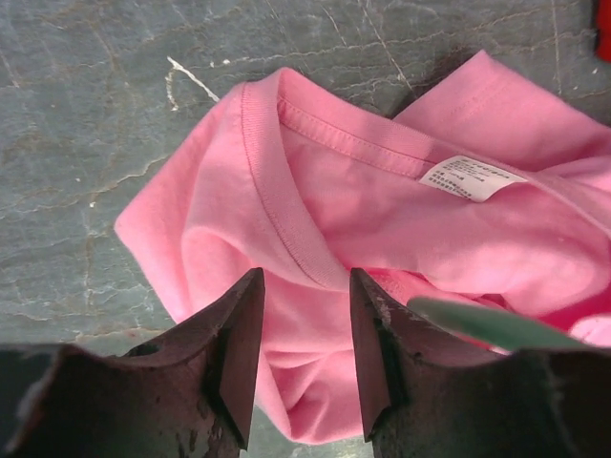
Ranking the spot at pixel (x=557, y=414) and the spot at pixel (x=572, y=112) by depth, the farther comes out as the spot at pixel (x=572, y=112).
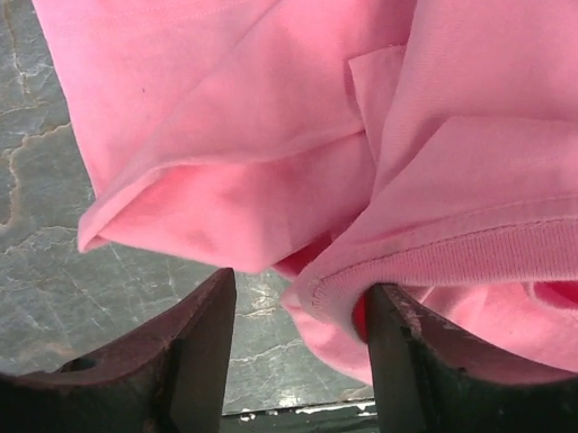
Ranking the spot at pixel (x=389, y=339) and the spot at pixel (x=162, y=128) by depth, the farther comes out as the spot at pixel (x=162, y=128).
